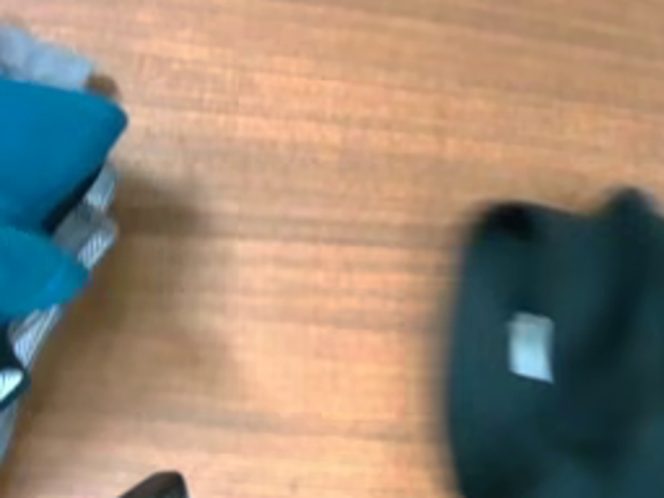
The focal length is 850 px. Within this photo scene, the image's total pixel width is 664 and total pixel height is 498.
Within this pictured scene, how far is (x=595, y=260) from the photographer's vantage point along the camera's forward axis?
1.342ft

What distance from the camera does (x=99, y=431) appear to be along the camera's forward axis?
0.387m

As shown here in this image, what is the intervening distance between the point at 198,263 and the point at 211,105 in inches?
3.33

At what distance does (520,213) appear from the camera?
42.5cm

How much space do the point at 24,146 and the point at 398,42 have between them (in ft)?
0.724

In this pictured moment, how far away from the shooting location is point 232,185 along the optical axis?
16.92 inches

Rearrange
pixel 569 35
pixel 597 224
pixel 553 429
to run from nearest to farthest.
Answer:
1. pixel 553 429
2. pixel 597 224
3. pixel 569 35

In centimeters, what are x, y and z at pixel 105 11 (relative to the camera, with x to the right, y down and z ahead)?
(-11.4, -12.3, 45.7)

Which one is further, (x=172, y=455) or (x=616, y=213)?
(x=616, y=213)

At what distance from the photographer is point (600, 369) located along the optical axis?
39.2 cm

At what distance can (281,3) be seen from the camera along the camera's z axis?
0.468 meters

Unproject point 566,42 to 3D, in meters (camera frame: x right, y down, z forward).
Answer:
(0.138, -0.122, 0.477)

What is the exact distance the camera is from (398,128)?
44.8 cm

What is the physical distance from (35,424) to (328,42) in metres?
0.235

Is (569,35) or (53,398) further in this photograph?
(569,35)

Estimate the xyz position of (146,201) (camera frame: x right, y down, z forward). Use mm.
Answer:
(-86, -23, 423)

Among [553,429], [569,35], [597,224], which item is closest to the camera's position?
[553,429]

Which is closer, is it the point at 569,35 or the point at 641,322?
the point at 641,322

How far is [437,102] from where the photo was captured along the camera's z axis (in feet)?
1.496

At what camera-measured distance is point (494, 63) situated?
46.8 cm

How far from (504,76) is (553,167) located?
0.199ft

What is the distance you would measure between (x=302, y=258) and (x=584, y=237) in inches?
5.58

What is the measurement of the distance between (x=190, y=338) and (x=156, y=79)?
0.136 meters
